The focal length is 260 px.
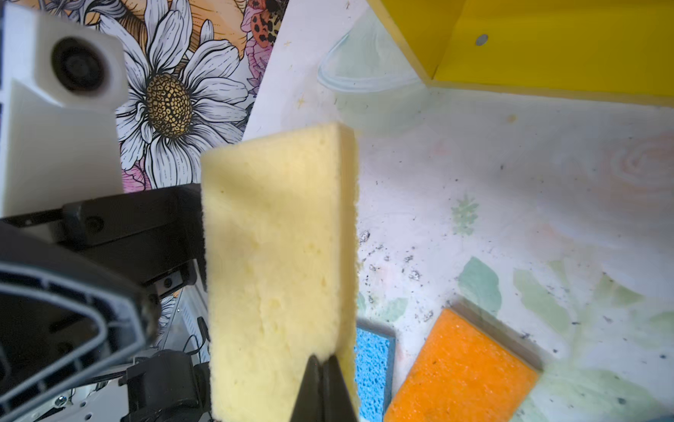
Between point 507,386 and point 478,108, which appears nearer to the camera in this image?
point 507,386

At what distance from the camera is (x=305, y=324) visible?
0.294ft

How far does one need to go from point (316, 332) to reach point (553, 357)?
0.193m

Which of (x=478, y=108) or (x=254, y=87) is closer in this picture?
(x=478, y=108)

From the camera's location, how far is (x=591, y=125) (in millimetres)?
195

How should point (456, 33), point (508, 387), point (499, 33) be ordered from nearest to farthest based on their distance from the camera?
point (508, 387)
point (499, 33)
point (456, 33)

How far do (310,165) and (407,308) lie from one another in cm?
20.9

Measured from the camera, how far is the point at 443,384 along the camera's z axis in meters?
0.205

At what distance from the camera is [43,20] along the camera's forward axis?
9.5 centimetres

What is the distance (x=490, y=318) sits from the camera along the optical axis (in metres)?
0.211

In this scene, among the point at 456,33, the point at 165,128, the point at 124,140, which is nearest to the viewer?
the point at 456,33

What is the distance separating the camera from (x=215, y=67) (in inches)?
19.46

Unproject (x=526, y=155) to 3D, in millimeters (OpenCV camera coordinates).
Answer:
(150, -41, 216)

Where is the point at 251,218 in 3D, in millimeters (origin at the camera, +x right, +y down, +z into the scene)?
(-35, 3, 101)

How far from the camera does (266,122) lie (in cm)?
47.2

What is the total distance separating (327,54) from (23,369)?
426mm

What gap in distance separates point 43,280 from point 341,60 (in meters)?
0.387

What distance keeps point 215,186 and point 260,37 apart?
540 millimetres

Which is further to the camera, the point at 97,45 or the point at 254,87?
the point at 254,87

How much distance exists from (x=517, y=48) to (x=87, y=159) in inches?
11.96

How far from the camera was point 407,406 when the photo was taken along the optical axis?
8.60 inches

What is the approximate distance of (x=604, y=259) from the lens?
0.586 feet

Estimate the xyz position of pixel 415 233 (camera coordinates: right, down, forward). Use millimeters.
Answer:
(78, 22, 261)
